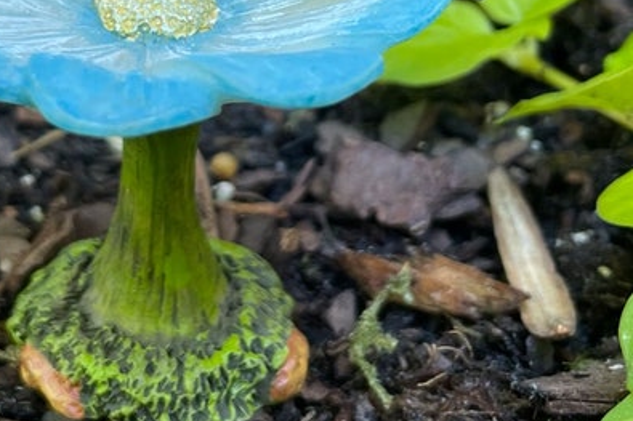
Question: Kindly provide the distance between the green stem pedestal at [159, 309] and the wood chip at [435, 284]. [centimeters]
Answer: ~3.9 cm.

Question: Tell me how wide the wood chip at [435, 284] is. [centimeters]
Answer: ~0.7 cm.

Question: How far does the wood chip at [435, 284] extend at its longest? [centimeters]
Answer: ~2.3 cm.

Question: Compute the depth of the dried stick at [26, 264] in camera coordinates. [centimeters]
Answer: ~24.6 cm.

